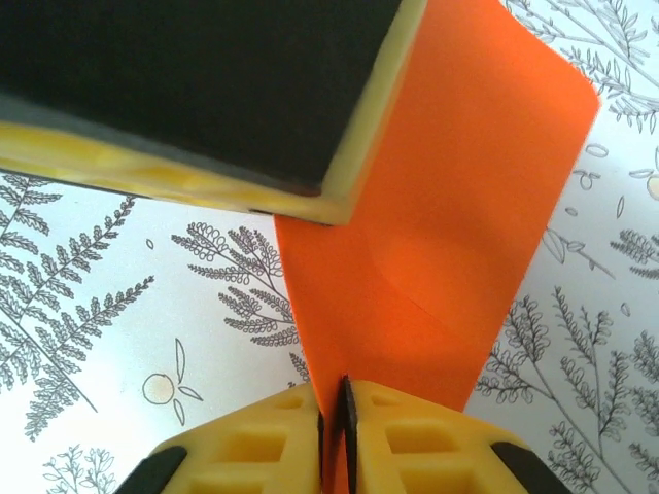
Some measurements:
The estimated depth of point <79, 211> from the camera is 11.7 cm.
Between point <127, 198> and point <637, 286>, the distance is 16.7 cm.
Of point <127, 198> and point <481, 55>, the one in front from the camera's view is point <127, 198>.
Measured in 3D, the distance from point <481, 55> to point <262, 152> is 13.4 cm.
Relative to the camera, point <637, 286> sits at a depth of 13.3 cm.
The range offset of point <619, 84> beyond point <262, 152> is 11.7 cm.
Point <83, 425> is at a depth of 10.4 cm.
